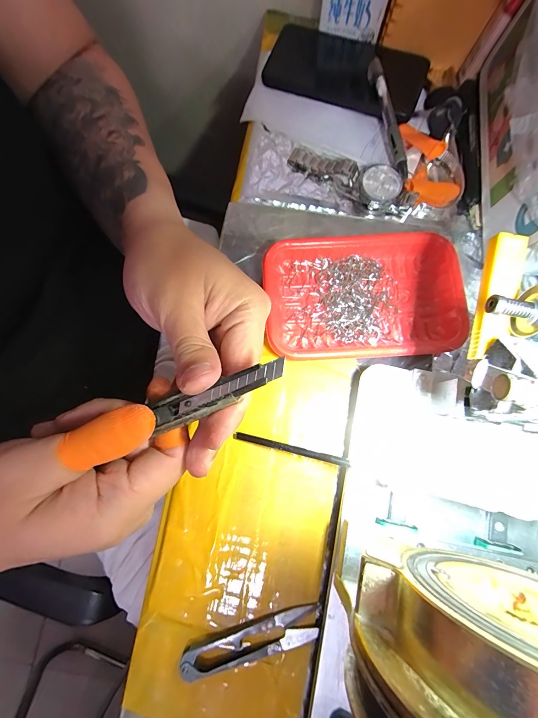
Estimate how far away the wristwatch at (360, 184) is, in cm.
30.5
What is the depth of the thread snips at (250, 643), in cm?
21.8
